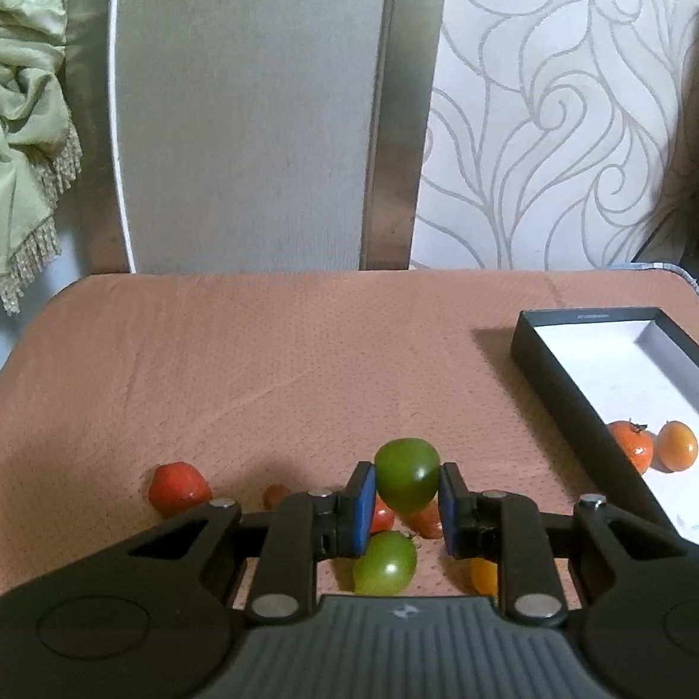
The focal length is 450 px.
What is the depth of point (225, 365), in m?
0.320
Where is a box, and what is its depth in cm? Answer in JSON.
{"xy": [598, 368], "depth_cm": 36.9}
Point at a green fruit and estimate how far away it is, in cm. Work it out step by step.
Position in the image: (407, 464)
Edges: (407, 438), (407, 514)
Size in pixels = 514 - 438 = 76 px
Actual size ≈ 2.7 cm
Distance = focal length × actual size / size in pixels = 450 × 2.7 / 76 = 16.0 cm
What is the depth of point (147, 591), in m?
0.057
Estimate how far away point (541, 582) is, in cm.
6.7
